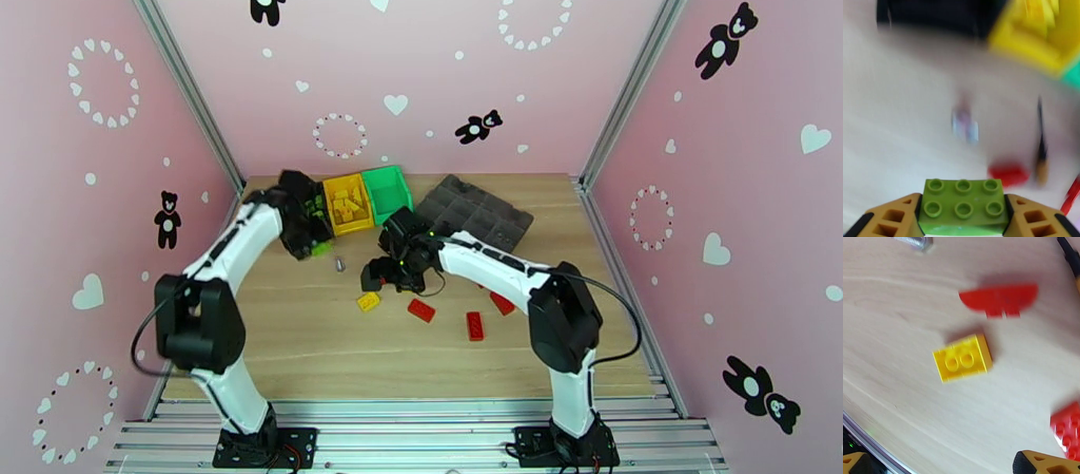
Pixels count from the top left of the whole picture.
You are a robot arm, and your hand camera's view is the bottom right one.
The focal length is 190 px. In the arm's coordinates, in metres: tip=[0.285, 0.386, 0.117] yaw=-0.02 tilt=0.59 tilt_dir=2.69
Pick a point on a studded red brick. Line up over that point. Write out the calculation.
Studded red brick: at (1075, 432)
Going straight down, the gripper lands at: (1000, 397)
Gap right in the image ~ 0.081 m
Gap up in the image ~ -0.015 m
Image right, in the arm's axes = (cos(yaw), sin(yaw)) = (cos(-0.02), sin(-0.02)) = (1.000, -0.020)
Image up, in the arm's axes = (-sin(yaw), cos(yaw)) = (0.020, 1.000)
Move = gap right * image right + gap up * image up = 0.081 * (1.000, -0.020) + (-0.015) * (0.020, 1.000) = (0.081, -0.017) m
Goal = tip + move = (0.285, 0.386) + (0.081, -0.017) = (0.366, 0.369) m
Distance to move = sqrt(0.081**2 + (-0.017)**2) = 0.083 m
Lined up to begin with (within 0.02 m)? 0.083 >= 0.02, so no
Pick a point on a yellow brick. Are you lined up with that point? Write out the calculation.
Yellow brick: at (963, 359)
Going straight down, the gripper lands at: (1000, 397)
Gap right in the image ~ -0.031 m
Gap up in the image ~ 0.037 m
Image right, in the arm's axes = (cos(yaw), sin(yaw)) = (cos(-0.02), sin(-0.02)) = (1.000, -0.020)
Image up, in the arm's axes = (-sin(yaw), cos(yaw)) = (0.020, 1.000)
Move = gap right * image right + gap up * image up = -0.031 * (1.000, -0.020) + 0.037 * (0.020, 1.000) = (-0.030, 0.038) m
Goal = tip + move = (0.285, 0.386) + (-0.030, 0.038) = (0.255, 0.424) m
Distance to move = sqrt((-0.030)**2 + 0.038**2) = 0.048 m
Lined up (within 0.02 m)? 0.048 >= 0.02, so no
